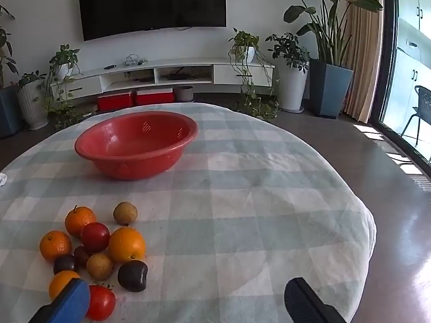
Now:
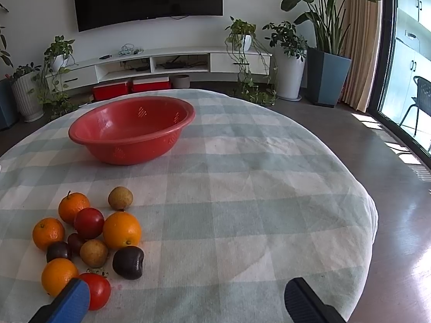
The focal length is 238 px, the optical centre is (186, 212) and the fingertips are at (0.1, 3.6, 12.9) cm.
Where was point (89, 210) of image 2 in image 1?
[95, 224]
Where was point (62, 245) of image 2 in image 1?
[68, 258]
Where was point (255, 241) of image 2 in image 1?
[254, 257]
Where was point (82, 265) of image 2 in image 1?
[88, 277]
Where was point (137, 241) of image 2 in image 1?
[141, 256]
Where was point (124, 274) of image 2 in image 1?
[128, 287]
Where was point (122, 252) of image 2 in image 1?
[127, 266]
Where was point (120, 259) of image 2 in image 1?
[125, 273]
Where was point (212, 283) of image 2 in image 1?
[212, 296]
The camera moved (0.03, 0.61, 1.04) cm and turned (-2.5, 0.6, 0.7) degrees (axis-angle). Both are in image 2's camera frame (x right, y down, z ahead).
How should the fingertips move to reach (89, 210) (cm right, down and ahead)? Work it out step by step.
Match in image 1: (95, 224)
Lens distortion: small
Corrected for the turn = (95, 224) rotated by (2.5, -0.6, -0.7) degrees = (92, 215)
Shift in y = 215 - 210 = 5 px, too small to triangulate
Estimated depth ≈ 21.6 cm
Right of the camera ≈ -9.4 cm
Down from the camera ≈ -0.2 cm
Offset = (right, down, depth) - fingertips = (-9.4, -0.2, 21.6) - (0.1, 3.6, 12.9) = (-9.5, -3.8, 8.7) cm
Between the fingers? no
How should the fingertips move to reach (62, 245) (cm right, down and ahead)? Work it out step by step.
Match in image 1: (68, 258)
Lens distortion: too large to triangulate
Estimated depth ≈ 20.4 cm
Right of the camera ≈ -11.9 cm
Down from the camera ≈ 3.2 cm
Offset = (right, down, depth) - fingertips = (-11.9, 3.2, 20.4) - (0.1, 3.6, 12.9) = (-12.0, -0.4, 7.5) cm
Between the fingers? no
